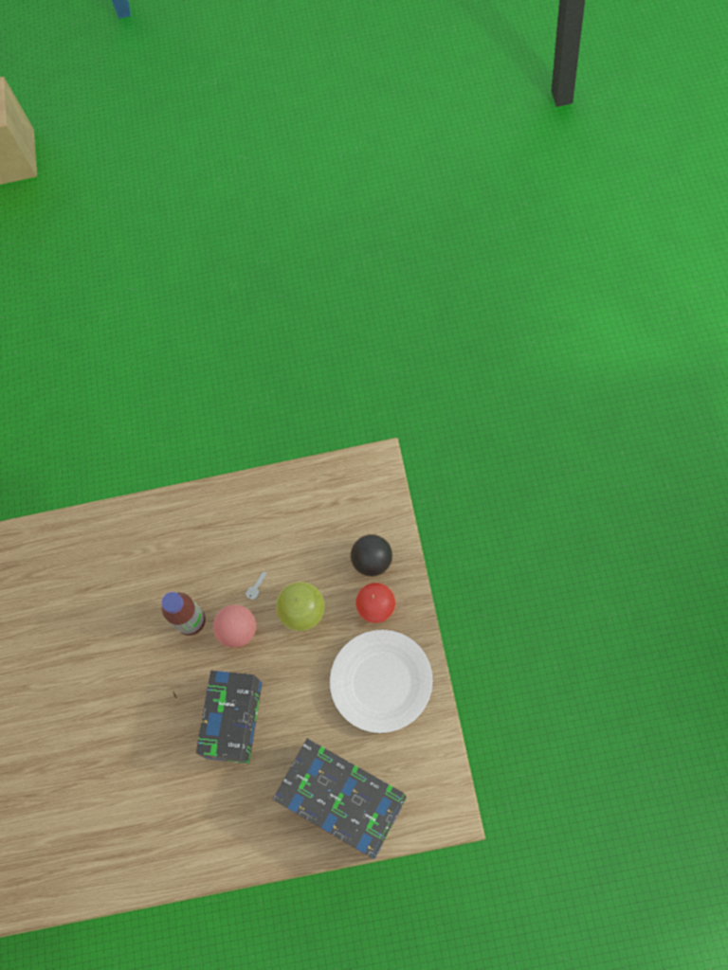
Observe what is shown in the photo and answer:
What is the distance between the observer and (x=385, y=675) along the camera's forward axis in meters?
1.580

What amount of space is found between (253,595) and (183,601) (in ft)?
0.440

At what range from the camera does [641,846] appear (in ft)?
6.789

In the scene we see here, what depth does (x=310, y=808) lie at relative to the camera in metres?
1.456

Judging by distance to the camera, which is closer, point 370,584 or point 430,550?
point 370,584

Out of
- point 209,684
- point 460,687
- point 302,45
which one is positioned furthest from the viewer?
point 302,45

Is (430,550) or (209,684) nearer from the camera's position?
(209,684)

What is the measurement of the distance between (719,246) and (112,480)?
1626 mm

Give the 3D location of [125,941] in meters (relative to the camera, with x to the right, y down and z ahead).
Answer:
(-0.489, 0.936, 2.100)

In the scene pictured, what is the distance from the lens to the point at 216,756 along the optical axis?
1509mm

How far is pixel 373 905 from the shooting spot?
2078 millimetres

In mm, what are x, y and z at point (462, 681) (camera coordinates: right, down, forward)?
(214, 429, 2232)

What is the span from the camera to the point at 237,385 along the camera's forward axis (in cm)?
257.1

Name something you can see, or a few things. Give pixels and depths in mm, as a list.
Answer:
- bottle [183,613]: 1561 mm
- ball [234,626]: 1572 mm

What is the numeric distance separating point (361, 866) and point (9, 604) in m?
0.925

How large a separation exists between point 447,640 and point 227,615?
80.9 cm

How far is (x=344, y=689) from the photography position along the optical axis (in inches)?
61.88

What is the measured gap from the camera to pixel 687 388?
2.442 m
